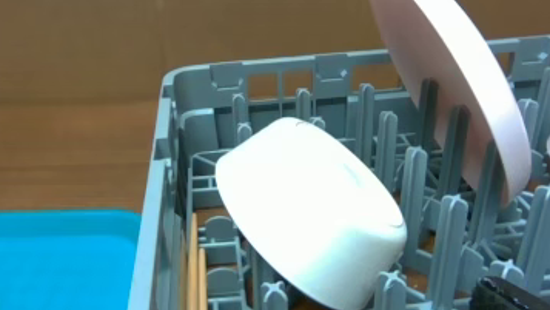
**Question:** Tell me the distance from the viewpoint to pixel (396, 179). Use a full sentence.
**Answer:** Pixel (396, 179) appears at a camera distance of 16.3 inches.

**Question:** How much more distant from the viewpoint is pixel (99, 142) than pixel (345, 187)? Use a full sentence.
**Answer:** How much farther pixel (99, 142) is than pixel (345, 187) from the camera: 10.9 inches.

**Question:** Determine the distance from pixel (87, 76) to pixel (396, 179). Use a full sentence.
**Answer:** In the real scene, pixel (87, 76) and pixel (396, 179) are separated by 16.2 inches, point to point.

**Question:** How far is pixel (265, 102) from where the picture was taken? Use a full sentence.
**Answer:** Pixel (265, 102) is at a depth of 18.1 inches.

**Question:** What's the camera's distance to pixel (114, 97)? Use a full sentence.
**Answer:** The distance from the camera to pixel (114, 97) is 24.9 inches.

